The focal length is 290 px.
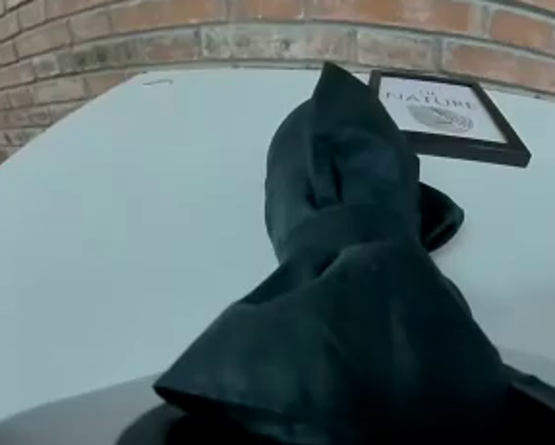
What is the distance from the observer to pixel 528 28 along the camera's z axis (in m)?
0.24

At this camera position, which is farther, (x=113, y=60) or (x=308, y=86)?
(x=113, y=60)

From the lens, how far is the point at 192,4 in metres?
0.39

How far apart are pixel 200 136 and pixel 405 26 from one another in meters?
0.30

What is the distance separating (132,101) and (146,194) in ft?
0.75

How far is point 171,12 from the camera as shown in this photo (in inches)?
15.85

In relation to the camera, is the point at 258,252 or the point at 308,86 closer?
the point at 258,252

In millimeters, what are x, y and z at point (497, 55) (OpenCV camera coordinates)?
(288, -235, 286)

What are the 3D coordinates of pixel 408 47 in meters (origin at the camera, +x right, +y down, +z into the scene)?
(0.167, -0.242, 0.330)

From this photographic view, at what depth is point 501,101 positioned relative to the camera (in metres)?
0.28

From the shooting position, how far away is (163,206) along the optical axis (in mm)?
204

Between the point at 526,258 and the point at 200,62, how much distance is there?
50.3 centimetres

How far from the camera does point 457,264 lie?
134mm

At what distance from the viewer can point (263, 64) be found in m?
0.42

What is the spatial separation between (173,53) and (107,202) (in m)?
0.35

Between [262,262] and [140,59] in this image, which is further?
[140,59]

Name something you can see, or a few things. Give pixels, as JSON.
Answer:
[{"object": "umbrella", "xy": [360, 295]}]

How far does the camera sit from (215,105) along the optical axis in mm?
324
